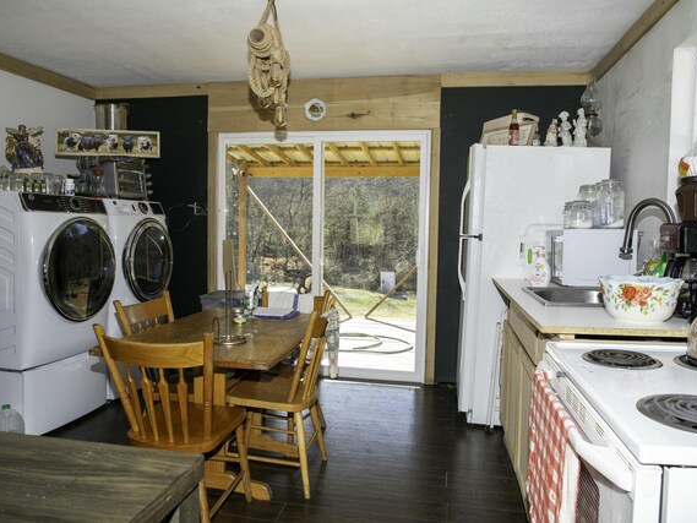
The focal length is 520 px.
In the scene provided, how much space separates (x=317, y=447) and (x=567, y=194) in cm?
216

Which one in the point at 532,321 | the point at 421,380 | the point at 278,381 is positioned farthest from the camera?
the point at 421,380

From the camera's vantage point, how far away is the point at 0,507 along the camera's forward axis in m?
0.74

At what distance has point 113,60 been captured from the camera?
149 inches

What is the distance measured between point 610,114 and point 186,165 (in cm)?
336

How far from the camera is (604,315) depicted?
210cm

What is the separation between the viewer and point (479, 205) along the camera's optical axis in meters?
3.30

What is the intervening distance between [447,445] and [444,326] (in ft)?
4.23

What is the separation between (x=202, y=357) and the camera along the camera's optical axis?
5.98 feet

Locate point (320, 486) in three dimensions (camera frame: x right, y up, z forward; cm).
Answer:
(-14, -111, 253)

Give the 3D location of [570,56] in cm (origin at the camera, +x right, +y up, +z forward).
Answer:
(153, 141, 356)

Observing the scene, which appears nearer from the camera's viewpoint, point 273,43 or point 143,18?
point 273,43

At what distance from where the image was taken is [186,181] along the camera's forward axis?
4.53 meters

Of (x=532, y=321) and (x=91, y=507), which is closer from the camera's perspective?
(x=91, y=507)

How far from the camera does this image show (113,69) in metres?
4.01

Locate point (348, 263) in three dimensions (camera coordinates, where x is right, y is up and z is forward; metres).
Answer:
(0.00, -0.02, 4.44)

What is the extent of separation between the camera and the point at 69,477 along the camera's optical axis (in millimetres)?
835

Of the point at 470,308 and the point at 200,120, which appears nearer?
the point at 470,308

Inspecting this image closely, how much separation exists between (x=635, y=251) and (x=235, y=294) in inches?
105

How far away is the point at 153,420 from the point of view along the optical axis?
197cm

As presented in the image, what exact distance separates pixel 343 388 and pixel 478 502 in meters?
1.74

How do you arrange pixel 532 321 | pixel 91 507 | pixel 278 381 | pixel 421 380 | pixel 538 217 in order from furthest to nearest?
pixel 421 380, pixel 538 217, pixel 278 381, pixel 532 321, pixel 91 507

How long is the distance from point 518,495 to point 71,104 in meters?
4.42
